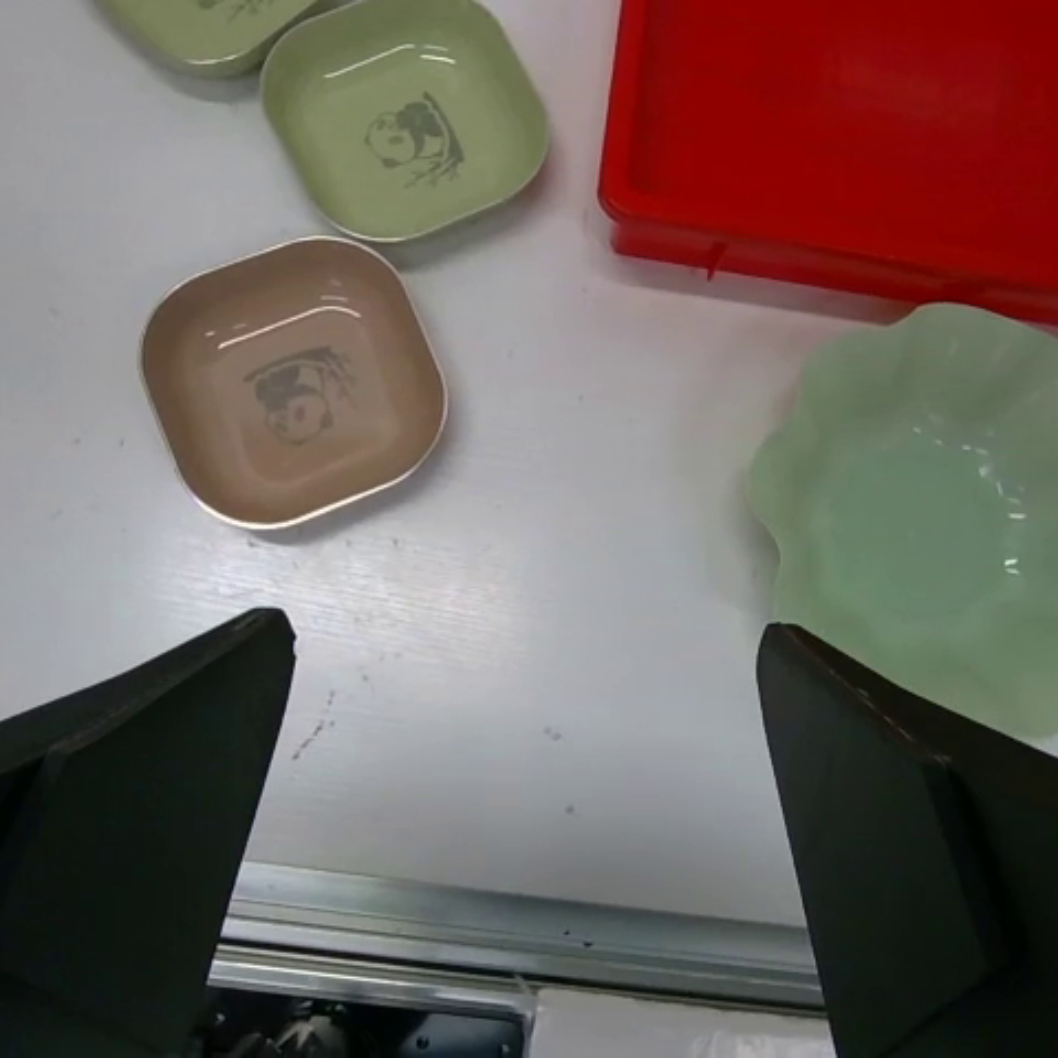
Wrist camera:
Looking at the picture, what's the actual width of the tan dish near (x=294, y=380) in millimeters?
144

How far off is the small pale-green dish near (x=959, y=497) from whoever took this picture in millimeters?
504

